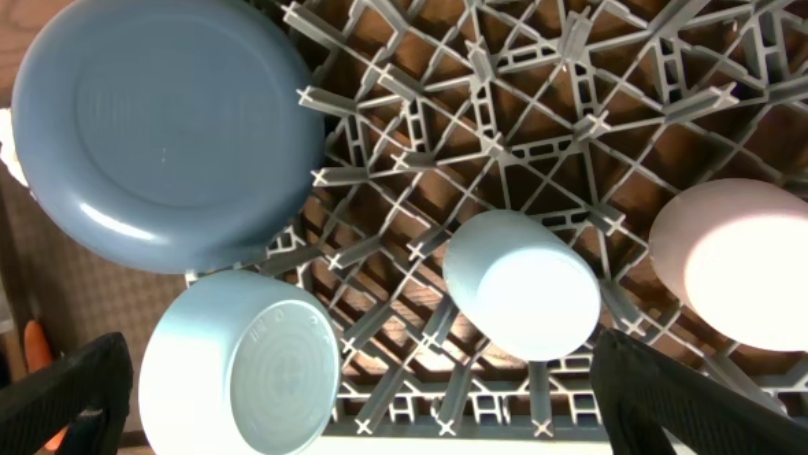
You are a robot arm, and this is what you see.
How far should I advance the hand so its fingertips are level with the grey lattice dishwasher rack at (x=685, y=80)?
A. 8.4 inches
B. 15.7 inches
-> A
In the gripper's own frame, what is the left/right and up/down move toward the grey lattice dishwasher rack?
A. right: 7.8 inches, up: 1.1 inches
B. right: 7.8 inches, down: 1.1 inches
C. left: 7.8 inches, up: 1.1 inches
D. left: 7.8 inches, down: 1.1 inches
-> A
